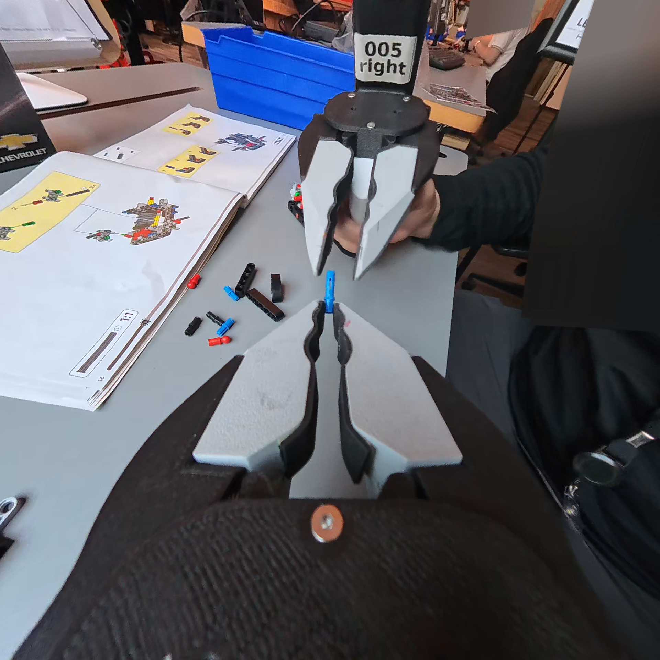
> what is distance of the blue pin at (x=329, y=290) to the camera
15.0 centimetres
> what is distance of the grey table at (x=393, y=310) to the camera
25.9 centimetres
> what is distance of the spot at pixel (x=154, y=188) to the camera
29.5 centimetres
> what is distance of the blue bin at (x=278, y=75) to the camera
47.2 centimetres
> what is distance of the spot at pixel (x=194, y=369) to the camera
18.7 centimetres
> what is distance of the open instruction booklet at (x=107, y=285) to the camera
21.3 centimetres
